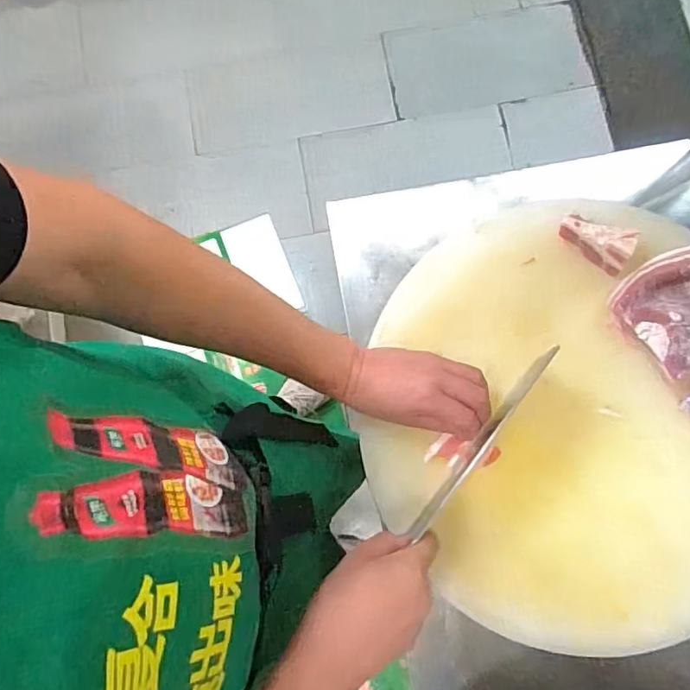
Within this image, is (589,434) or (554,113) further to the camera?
(554,113)

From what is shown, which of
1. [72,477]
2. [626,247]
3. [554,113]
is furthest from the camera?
[554,113]

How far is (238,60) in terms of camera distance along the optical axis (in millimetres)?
1702

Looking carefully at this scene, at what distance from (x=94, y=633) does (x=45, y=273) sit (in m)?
0.200

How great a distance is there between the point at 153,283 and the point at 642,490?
19.00 inches

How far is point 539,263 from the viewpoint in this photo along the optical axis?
1.836 ft

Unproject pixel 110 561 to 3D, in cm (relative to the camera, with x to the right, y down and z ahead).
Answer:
(-10.5, 9.9, 25.4)

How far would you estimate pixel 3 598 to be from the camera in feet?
0.693

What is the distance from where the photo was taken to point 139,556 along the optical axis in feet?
0.878

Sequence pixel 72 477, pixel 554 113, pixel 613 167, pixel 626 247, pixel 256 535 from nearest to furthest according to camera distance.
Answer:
pixel 72 477, pixel 256 535, pixel 626 247, pixel 613 167, pixel 554 113

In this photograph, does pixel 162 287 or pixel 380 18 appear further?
pixel 380 18

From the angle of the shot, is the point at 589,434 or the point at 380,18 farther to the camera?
the point at 380,18

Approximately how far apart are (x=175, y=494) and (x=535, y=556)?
373 mm

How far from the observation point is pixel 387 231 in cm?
64.3

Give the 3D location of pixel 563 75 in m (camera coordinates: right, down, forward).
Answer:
(0.635, -0.781, 1.485)

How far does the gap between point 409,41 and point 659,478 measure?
62.79 inches

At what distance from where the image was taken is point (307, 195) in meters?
1.611

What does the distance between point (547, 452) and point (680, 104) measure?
1.428 metres

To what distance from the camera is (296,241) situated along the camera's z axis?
156.3 cm

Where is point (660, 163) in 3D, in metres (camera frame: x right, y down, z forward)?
(0.400, -0.230, 0.640)

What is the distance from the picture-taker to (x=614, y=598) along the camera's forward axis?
496mm

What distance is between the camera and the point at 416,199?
2.086ft

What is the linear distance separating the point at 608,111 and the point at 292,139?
961 mm
